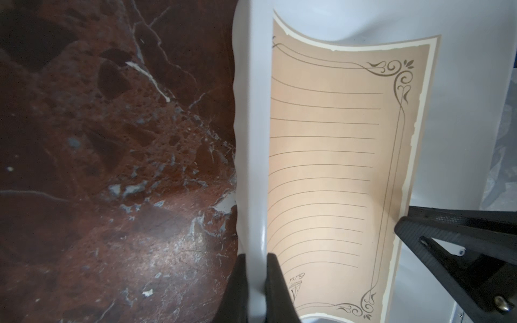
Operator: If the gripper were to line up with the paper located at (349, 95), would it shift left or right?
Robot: Right
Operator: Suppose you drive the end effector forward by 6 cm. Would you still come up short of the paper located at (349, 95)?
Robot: Yes
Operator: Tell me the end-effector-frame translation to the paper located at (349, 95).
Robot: Right: 7.7 cm, up: 6.5 cm, forward: 9.6 cm
